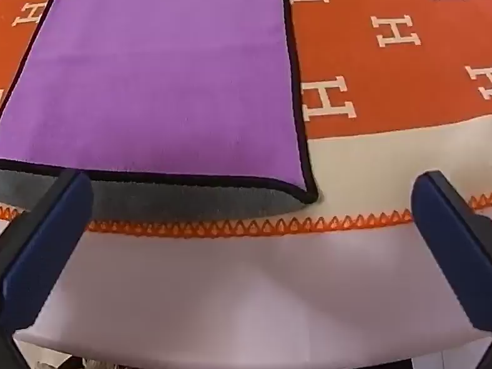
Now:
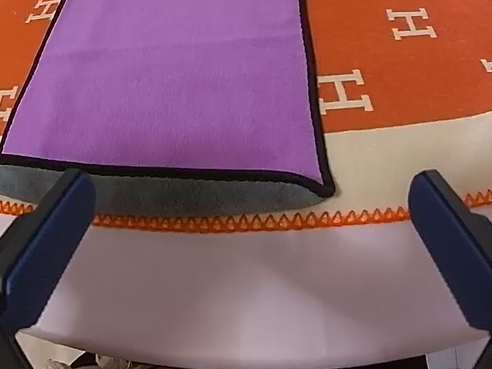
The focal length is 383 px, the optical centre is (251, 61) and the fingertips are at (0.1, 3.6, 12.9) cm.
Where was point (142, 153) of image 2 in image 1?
[129, 158]
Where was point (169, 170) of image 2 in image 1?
[155, 176]
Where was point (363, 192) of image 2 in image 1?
[347, 198]
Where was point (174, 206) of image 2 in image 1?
[161, 212]
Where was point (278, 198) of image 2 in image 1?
[262, 204]
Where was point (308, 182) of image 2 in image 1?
[291, 189]
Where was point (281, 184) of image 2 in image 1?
[264, 191]
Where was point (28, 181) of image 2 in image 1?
[15, 185]
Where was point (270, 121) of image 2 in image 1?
[256, 127]
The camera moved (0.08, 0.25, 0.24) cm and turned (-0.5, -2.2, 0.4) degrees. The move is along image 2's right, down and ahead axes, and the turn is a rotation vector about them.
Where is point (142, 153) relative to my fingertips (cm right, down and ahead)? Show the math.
In image 1: (129, 158)
Lens distortion: small
Corrected for the turn = (129, 158) rotated by (0.5, 2.2, -0.4) degrees = (146, 154)
Parallax in x = 146 - 142 = 4 px, too small to triangulate
Depth by eye ≈ 29.0 cm
Right of the camera ≈ -8.7 cm
Down from the camera ≈ 7.3 cm
Offset = (right, down, depth) - fingertips = (-8.7, 7.3, 29.0) - (0.1, 3.6, 12.9) = (-8.8, 3.7, 16.1) cm
Would the fingertips close on that exact spot? no
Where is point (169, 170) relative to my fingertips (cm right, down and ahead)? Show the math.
In image 1: (155, 176)
Lens distortion: small
Corrected for the turn = (155, 176) rotated by (0.5, 2.2, -0.4) degrees = (171, 172)
Parallax in x = 171 - 169 = 2 px, too small to triangulate
Depth by eye ≈ 25.8 cm
Right of the camera ≈ -5.8 cm
Down from the camera ≈ 7.7 cm
Offset = (right, down, depth) - fingertips = (-5.8, 7.7, 25.8) - (0.1, 3.6, 12.9) = (-5.9, 4.1, 12.9) cm
Would the fingertips close on that exact spot? no
